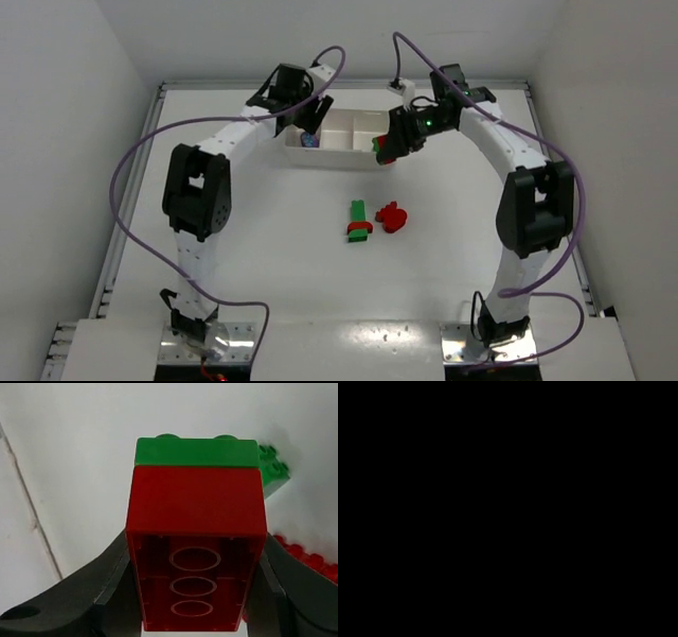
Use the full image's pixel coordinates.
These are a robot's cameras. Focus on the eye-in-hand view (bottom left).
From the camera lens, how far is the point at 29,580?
0.526 m

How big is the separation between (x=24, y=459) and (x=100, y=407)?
0.144 metres

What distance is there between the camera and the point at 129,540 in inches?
3.89

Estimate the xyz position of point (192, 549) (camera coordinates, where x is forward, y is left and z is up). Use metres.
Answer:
(0.111, -0.006, -0.010)

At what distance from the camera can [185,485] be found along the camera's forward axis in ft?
0.334

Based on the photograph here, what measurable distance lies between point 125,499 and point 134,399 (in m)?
0.095

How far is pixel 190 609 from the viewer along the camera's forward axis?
135mm

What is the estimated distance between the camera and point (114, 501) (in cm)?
43.1

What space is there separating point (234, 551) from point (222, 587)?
0.062 feet

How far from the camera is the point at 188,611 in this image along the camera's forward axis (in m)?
0.135

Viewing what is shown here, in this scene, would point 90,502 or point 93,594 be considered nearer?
point 93,594

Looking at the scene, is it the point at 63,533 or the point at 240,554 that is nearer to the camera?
the point at 240,554

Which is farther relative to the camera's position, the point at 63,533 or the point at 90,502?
the point at 63,533

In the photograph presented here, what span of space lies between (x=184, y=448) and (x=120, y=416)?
0.320 m

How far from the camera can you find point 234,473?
103 millimetres

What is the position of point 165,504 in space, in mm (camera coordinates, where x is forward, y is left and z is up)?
(99, 1, 1)

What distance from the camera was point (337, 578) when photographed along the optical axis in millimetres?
287

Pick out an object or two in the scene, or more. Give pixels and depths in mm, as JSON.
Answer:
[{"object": "red block", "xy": [196, 520], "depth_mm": 96}]
